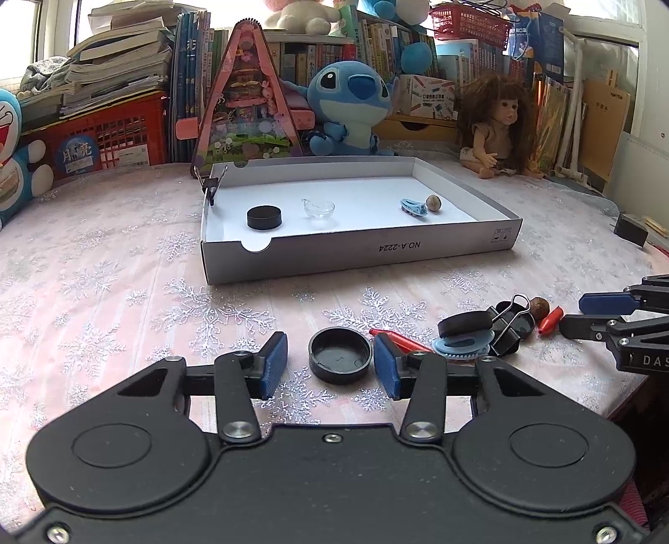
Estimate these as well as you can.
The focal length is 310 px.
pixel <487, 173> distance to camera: 53.5 centimetres
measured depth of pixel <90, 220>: 29.2 centimetres
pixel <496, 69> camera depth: 60.9 centimetres
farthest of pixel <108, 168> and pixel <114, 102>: pixel <108, 168>
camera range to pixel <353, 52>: 50.1 centimetres
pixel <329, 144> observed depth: 46.6 centimetres
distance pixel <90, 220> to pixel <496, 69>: 90.5 centimetres
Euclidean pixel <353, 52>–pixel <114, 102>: 44.7 centimetres
